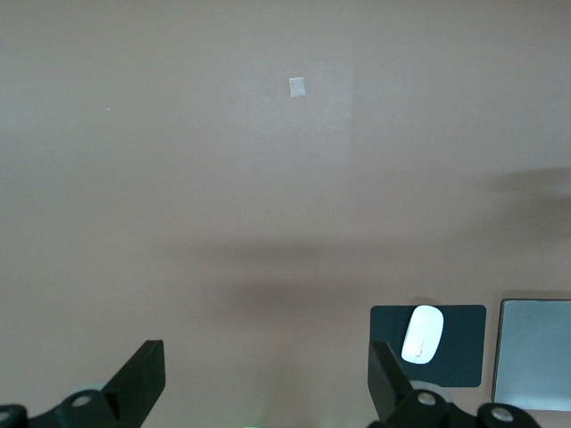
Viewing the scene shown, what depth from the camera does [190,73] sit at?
0.573 m

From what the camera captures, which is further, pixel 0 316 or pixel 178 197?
pixel 0 316

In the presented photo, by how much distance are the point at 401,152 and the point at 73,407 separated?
56.8 cm

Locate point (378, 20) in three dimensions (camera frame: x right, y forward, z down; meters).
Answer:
(0.144, 0.547, -0.316)

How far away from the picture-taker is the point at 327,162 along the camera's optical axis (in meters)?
0.588

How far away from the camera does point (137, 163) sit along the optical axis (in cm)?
60.1

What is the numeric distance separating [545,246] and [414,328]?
268 millimetres

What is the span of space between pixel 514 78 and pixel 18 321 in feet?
3.238

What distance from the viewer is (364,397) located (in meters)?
0.655

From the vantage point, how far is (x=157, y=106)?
58.5 centimetres

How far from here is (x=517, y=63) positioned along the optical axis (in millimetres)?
549

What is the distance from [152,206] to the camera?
0.612m

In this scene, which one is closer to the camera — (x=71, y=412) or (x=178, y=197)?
(x=71, y=412)

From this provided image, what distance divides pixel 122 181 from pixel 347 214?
39.9cm

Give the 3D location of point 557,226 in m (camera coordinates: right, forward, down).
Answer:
(0.462, 0.589, 0.016)

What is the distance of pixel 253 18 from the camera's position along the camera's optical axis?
554 millimetres

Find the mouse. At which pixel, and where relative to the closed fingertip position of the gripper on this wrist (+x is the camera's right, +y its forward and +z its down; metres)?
[423, 334], offset (0.250, 0.447, 0.146)

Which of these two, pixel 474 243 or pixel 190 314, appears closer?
pixel 474 243
